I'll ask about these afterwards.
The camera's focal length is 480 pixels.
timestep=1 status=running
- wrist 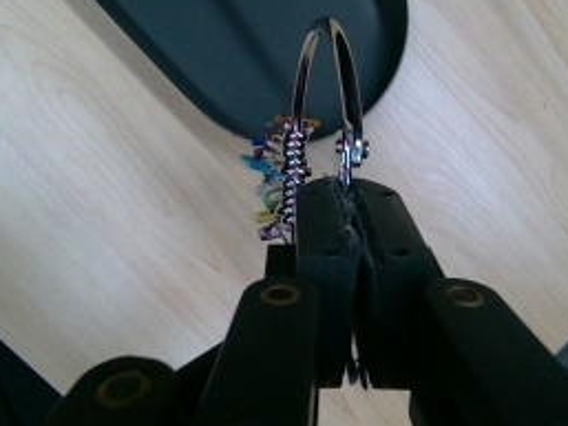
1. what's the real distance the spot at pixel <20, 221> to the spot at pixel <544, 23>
Approx. 15.0 inches.
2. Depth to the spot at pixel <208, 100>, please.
Approx. 12.3 inches.
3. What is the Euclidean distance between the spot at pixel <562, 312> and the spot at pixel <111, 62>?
Approx. 14.7 inches.
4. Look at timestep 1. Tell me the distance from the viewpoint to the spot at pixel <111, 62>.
Approx. 12.0 inches.
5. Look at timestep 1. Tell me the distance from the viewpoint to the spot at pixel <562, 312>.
Approx. 14.4 inches.
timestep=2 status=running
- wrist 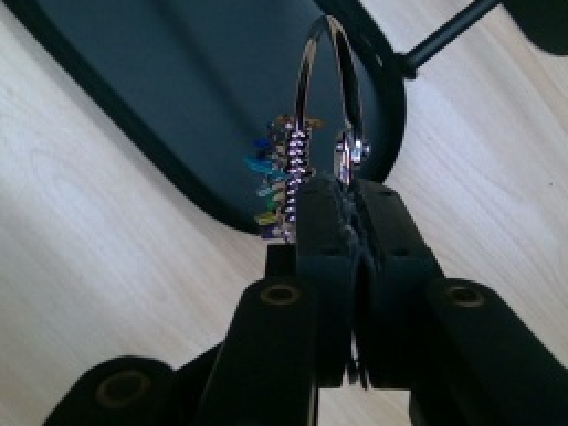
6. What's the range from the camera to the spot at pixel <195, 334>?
Approx. 12.8 inches.
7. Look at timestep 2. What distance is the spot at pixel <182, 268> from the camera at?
Approx. 12.6 inches.
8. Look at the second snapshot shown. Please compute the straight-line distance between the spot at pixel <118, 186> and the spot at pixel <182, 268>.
Approx. 2.6 inches.
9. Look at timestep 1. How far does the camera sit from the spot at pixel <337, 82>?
Approx. 12.8 inches.
